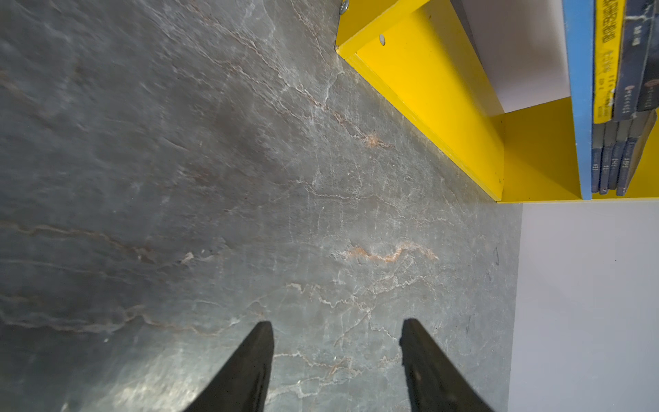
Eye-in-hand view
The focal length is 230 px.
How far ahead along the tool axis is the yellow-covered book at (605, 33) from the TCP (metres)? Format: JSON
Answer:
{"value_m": 0.115}
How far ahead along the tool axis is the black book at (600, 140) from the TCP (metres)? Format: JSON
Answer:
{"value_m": 0.209}
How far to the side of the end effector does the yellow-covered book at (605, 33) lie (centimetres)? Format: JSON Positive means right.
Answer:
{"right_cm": 17.6}
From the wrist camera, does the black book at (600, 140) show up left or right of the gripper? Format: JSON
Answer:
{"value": "right"}
